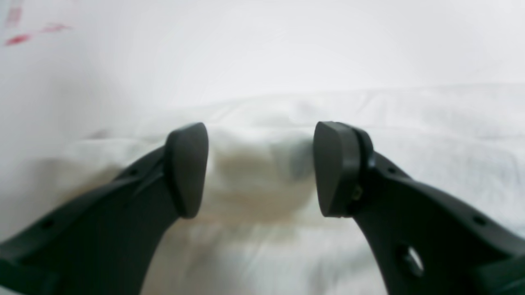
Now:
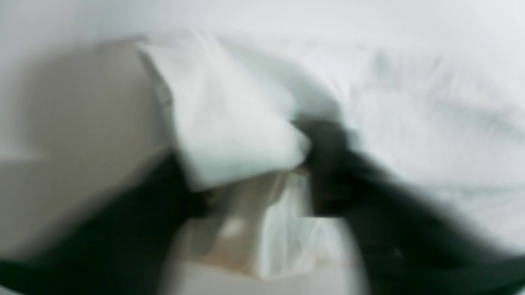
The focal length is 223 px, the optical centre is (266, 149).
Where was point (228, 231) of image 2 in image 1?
out of view
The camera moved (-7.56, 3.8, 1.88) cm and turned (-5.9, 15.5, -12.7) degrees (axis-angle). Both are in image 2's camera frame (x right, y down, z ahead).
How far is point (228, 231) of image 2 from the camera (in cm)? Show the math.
Match in image 1: out of view, so can't triangulate
Depth by eye ≈ 11.8 cm
